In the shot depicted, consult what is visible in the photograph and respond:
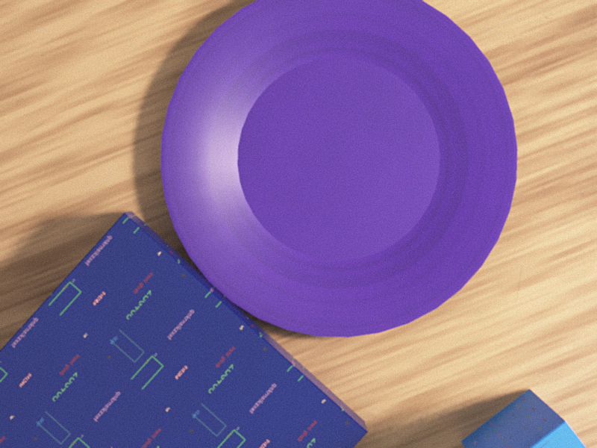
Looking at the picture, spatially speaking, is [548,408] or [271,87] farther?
[271,87]

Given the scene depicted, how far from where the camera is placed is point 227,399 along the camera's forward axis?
120.5cm

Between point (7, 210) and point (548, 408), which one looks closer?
point (548, 408)

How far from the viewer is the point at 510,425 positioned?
3.907 feet

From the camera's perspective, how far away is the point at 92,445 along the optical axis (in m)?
1.21

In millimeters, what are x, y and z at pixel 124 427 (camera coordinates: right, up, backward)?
(-111, -131, -1205)

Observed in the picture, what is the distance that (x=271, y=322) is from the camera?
123.9 centimetres

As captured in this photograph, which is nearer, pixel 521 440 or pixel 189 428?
pixel 521 440

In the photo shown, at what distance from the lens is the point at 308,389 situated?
1.21 metres

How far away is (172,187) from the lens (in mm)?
1237

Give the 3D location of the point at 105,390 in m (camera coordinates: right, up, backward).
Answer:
(-0.124, -0.107, -1.204)

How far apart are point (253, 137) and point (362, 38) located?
9.8cm

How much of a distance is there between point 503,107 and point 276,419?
253 millimetres

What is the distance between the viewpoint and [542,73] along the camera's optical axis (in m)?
1.25

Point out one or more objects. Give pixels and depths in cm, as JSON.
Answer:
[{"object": "plate", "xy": [339, 162], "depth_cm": 125.2}]

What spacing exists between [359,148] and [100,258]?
0.19m

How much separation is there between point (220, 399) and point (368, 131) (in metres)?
0.20

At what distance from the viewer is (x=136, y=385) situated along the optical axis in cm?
120.4
